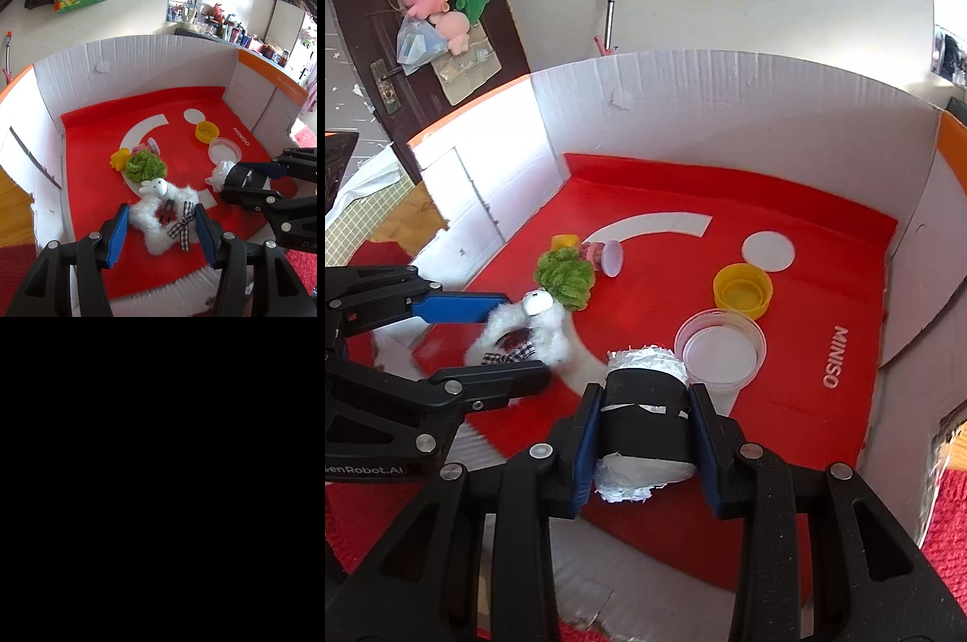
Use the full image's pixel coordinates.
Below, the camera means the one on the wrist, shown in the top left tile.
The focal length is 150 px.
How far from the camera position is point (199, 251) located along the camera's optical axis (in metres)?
0.10

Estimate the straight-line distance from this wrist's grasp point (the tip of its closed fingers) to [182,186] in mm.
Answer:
30

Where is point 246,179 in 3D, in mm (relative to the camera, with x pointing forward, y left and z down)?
(119, -80, 18)

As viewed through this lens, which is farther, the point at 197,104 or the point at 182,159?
the point at 197,104

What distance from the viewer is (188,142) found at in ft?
0.58

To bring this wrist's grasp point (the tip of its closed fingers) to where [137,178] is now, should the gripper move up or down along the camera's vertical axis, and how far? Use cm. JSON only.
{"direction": "up", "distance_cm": 2.6}

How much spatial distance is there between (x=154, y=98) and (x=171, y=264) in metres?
0.20

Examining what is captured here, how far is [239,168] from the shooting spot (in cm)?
12.7

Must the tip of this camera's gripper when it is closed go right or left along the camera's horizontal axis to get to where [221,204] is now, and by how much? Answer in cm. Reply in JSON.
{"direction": "right", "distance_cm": 5.9}

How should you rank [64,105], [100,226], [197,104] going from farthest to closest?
[197,104] > [64,105] > [100,226]

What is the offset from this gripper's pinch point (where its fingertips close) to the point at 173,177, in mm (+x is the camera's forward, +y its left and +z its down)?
(20, -12, -25)

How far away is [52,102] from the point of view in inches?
5.32

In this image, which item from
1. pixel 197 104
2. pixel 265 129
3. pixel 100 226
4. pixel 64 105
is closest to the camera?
pixel 100 226

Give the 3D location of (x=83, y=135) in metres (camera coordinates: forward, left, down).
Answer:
(0.172, 0.094, -0.031)

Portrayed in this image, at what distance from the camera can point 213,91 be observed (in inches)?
8.66

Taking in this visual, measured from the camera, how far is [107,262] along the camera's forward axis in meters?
0.06

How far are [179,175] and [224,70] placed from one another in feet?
0.60

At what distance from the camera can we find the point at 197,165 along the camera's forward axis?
0.16 meters

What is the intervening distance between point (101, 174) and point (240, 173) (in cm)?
13.5

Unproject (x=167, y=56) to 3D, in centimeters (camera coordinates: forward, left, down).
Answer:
(15.8, -1.0, -12.9)

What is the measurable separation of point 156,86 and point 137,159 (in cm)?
11.5

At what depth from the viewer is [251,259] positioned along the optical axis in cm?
5.5

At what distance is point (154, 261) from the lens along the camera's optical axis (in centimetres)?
9.8

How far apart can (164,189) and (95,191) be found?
68 millimetres

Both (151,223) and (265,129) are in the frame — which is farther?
(265,129)

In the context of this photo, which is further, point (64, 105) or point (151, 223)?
point (64, 105)

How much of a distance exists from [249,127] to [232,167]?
0.12 meters
